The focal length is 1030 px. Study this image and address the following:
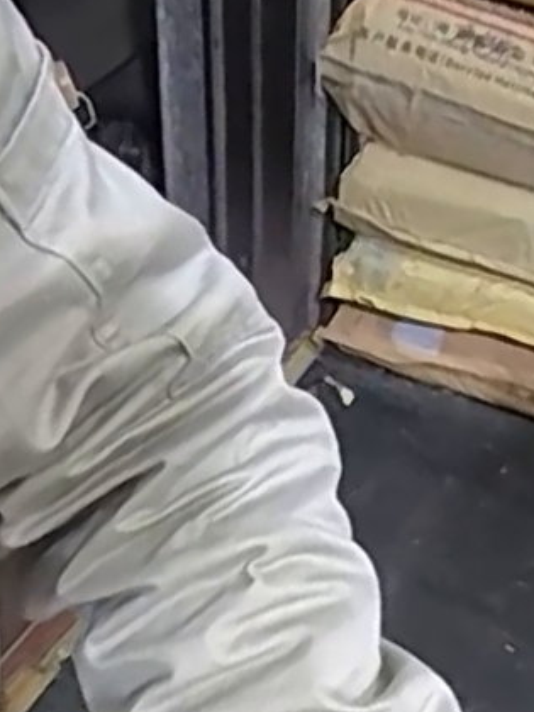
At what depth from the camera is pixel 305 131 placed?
146.5 centimetres

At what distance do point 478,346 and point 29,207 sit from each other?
1306 mm

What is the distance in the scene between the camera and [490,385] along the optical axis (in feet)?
4.969

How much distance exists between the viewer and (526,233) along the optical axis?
4.593 ft

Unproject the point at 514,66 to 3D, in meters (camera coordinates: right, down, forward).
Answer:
(0.314, -0.366, 1.290)

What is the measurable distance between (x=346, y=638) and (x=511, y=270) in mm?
1211

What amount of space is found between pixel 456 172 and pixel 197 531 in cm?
121.6

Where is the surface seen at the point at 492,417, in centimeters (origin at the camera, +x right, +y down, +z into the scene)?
(34.2, 9.4, 153.3)

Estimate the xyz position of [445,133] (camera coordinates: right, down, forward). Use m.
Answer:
(0.242, -0.302, 1.387)

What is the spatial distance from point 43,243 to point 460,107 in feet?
3.921

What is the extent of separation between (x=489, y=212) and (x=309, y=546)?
1.194 m

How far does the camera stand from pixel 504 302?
4.742 feet

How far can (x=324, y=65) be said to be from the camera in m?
1.406

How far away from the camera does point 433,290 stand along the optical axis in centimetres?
148.1

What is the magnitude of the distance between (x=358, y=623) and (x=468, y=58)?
1160 mm

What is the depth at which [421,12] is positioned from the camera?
1.322m

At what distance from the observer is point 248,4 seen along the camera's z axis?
55.17 inches

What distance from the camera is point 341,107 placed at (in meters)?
1.432
